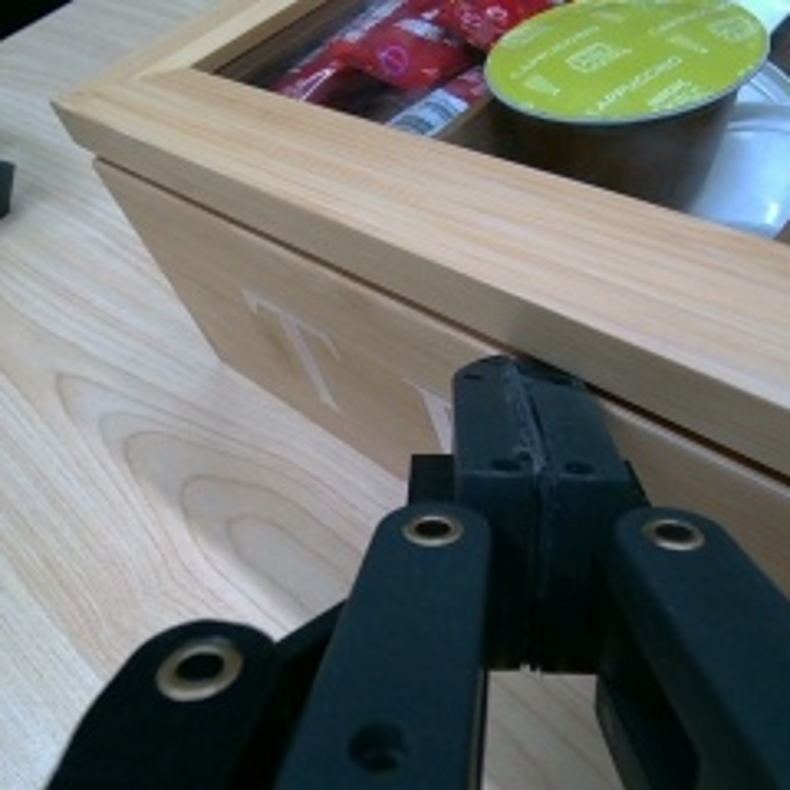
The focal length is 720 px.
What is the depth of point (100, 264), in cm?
27.6
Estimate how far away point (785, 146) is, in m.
0.149
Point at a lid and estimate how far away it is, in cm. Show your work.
Pixel: (600, 60)
Opposite edges: (488, 66), (764, 59)
Span in pixels = √((764 − 488)² + (66 − 59)²) = 276 px
Real span ≈ 5.1 cm
Distance from the camera = focal length × real span ÷ span in pixels = 720 × 5.1 ÷ 276 = 13.3 cm
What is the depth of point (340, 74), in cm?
16.7
